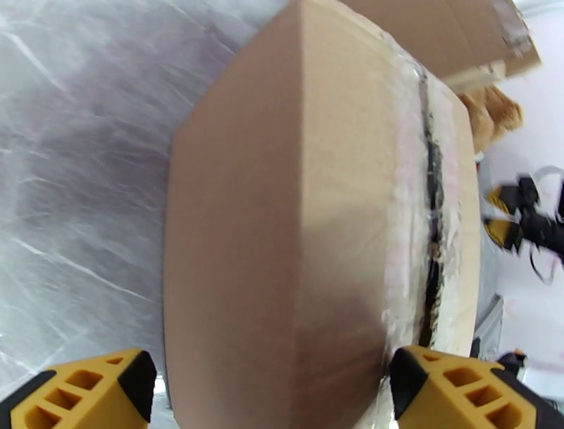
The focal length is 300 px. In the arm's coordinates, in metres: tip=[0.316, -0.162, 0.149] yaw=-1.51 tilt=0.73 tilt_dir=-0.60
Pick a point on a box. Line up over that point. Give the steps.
Box: at (296, 233)
Spot straight below the gripper: (282, 366)
Offset right in the image ≈ -0.003 m
Offset up in the image ≈ 0.044 m
Image right, in the arm's axes = (cos(yaw), sin(yaw)) = (cos(-1.51), sin(-1.51)) = (0.061, -0.998)
Image up, in the arm's axes = (-sin(yaw), cos(yaw)) = (0.998, 0.061)
Move = offset right × image right + offset up × image up = -0.003 × (0.061, -0.998) + 0.044 × (0.998, 0.061) = (0.044, 0.006) m
Goal = tip + move = (0.316, -0.162) + (0.044, 0.006) = (0.360, -0.156) m
Length of the move = √(0.044² + 0.006²) = 0.044 m
Lined up to begin with (within 0.02 m)? 0.044 ≥ 0.02, so no
